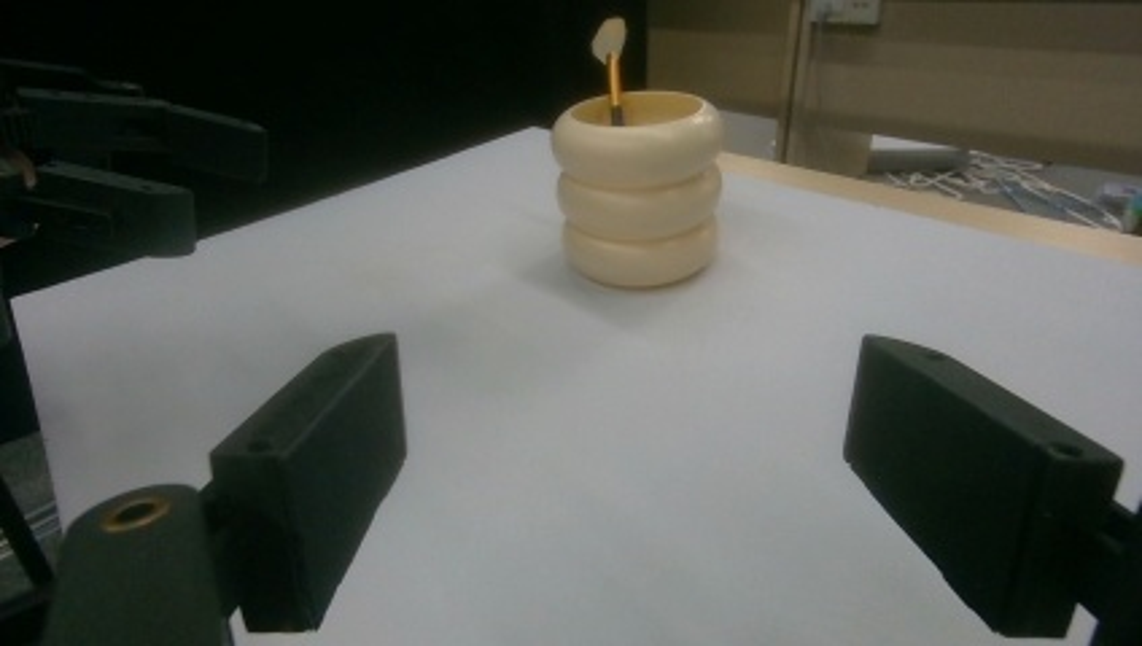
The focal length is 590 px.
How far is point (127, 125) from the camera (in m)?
0.233
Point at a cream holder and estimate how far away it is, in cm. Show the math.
Pixel: (639, 181)
Endpoints: (558, 189), (720, 189)
Span in the image = 720 - 558 = 162 px
True span ~ 9.4 cm
Distance = focal length * true span / span in the image = 590 * 9.4 / 162 = 34.2 cm
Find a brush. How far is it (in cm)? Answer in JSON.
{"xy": [607, 44], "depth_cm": 35.3}
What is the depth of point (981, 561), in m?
0.070
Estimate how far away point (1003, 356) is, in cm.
28.3
